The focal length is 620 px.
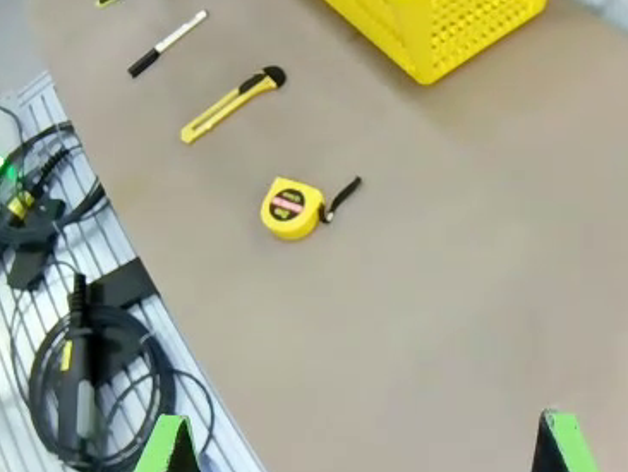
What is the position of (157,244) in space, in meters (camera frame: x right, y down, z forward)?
(-0.175, 0.009, 0.678)

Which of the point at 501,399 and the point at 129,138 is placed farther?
the point at 129,138

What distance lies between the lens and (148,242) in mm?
683

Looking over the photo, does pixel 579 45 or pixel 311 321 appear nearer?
pixel 311 321

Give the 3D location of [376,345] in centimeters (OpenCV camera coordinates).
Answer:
(5.7, 10.1, 56.4)

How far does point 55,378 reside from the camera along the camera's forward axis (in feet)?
2.557

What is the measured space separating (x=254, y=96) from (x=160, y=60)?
175 millimetres

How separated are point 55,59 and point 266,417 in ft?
2.141

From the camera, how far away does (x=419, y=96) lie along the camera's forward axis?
673 millimetres

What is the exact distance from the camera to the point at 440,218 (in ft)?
1.975

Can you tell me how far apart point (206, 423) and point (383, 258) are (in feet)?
1.017

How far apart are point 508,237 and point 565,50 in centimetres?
24.8

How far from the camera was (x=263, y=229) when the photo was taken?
650 mm

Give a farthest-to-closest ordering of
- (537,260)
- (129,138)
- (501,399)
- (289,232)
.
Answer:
(129,138), (289,232), (537,260), (501,399)

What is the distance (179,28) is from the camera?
32.49 inches

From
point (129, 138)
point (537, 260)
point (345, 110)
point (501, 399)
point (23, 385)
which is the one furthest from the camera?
point (23, 385)

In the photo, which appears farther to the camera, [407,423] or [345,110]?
[345,110]

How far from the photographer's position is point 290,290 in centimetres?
61.1

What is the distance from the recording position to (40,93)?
1089 mm

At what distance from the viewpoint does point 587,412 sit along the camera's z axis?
486 millimetres

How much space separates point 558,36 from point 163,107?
19.36 inches

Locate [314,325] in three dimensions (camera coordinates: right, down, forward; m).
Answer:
(0.000, 0.085, 0.589)

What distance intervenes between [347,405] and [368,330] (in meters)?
0.073
